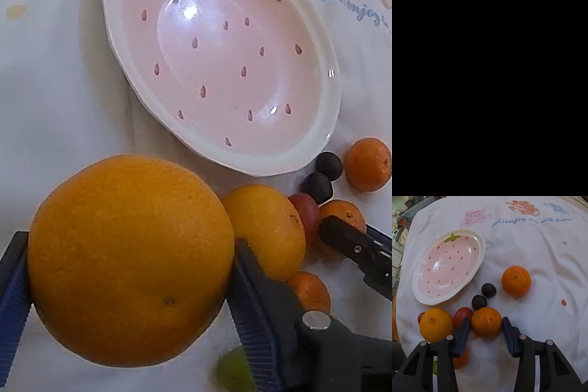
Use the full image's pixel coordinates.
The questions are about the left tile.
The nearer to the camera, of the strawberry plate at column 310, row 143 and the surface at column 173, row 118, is the surface at column 173, row 118.
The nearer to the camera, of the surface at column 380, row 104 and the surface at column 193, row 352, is the surface at column 193, row 352.
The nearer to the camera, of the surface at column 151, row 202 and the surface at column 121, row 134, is the surface at column 151, row 202.
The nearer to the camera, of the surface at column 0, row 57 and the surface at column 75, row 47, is the surface at column 0, row 57.
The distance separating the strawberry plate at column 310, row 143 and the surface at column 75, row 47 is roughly 0.169 m.
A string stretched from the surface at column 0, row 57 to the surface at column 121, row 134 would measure 0.078 m.
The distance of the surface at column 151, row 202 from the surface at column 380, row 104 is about 0.328 m.
